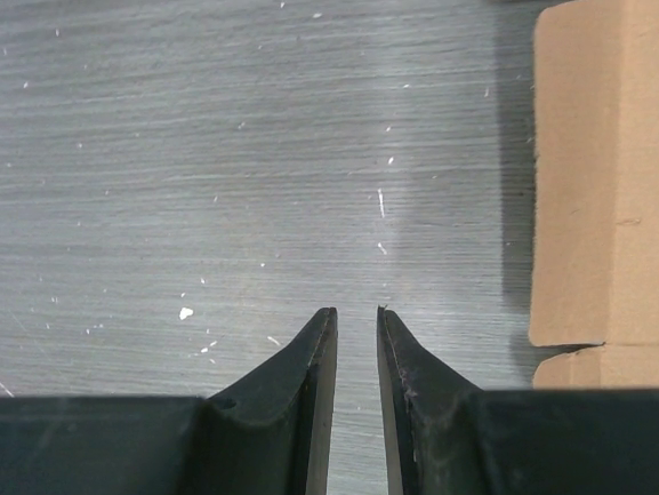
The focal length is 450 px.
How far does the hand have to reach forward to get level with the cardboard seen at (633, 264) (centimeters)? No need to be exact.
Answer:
7 centimeters
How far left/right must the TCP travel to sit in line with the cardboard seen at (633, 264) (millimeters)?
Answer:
right by 148 millimeters
